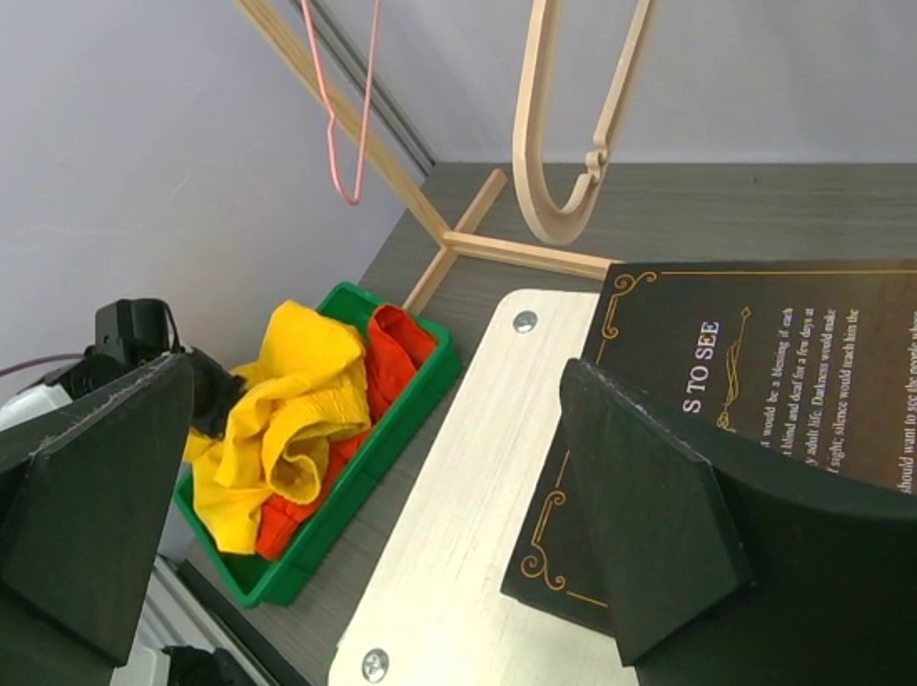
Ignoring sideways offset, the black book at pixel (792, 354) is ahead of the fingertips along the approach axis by 4.2 centimeters.
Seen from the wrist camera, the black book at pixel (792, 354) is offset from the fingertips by 14.0 centimeters to the right.
